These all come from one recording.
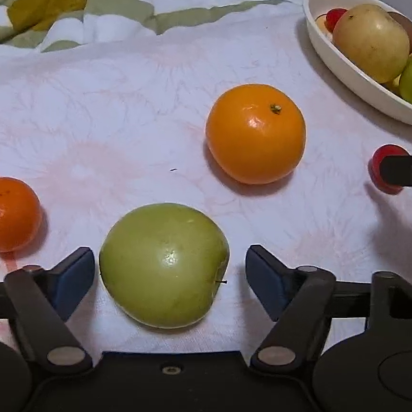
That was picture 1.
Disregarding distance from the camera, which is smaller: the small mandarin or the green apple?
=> the small mandarin
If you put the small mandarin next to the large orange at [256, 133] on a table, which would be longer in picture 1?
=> the large orange
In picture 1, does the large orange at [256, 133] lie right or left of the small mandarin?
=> right
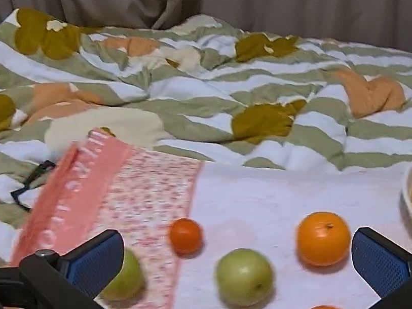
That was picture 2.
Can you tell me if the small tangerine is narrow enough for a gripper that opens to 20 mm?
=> no
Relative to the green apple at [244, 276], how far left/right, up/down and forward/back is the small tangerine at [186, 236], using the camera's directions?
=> left by 59 mm, up by 22 mm and forward by 57 mm
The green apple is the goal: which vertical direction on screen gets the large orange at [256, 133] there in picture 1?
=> down
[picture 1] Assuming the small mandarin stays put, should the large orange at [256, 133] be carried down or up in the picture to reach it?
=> down
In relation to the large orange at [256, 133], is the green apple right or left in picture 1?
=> left
